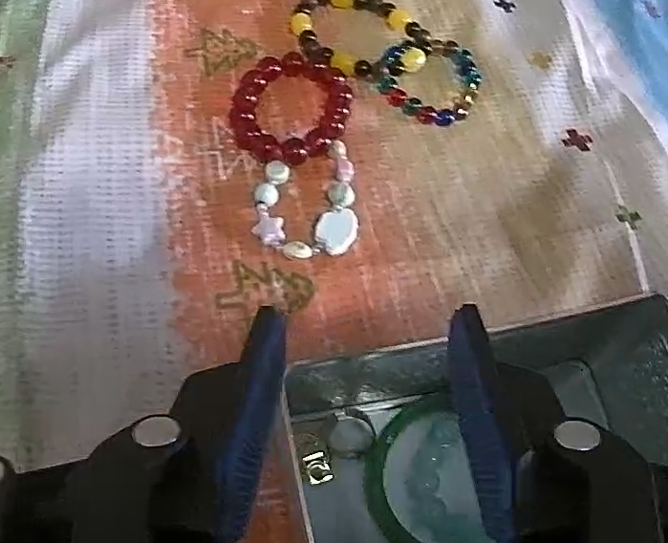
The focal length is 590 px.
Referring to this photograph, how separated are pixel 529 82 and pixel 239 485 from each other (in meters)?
0.312

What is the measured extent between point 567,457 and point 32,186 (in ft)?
0.831

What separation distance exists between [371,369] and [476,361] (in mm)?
92

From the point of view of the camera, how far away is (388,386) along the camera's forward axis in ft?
0.697

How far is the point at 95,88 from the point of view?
11.00 inches

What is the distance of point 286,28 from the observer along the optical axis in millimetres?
323

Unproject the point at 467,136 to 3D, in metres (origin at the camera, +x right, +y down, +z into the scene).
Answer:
(0.072, -0.071, 0.302)

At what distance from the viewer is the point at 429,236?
27.1cm

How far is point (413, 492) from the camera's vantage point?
216 millimetres

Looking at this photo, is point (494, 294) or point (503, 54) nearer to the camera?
point (494, 294)

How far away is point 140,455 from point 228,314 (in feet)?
0.545

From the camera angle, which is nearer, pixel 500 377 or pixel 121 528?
pixel 121 528

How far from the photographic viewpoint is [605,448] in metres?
0.074

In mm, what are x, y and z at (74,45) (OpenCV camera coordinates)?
(-149, -122, 291)

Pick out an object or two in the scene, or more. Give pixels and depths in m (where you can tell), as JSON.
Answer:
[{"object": "yellow-and-brown bracelet", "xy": [350, 28]}, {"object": "metal tin", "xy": [642, 354], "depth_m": 0.194}, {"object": "red bracelet", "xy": [290, 111]}, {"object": "white bracelet", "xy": [303, 209]}, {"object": "multicoloured bracelet", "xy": [433, 85]}]

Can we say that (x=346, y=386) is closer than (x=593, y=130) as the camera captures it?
Yes

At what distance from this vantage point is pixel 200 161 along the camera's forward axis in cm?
27.3

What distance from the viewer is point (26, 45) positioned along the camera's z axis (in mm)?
286
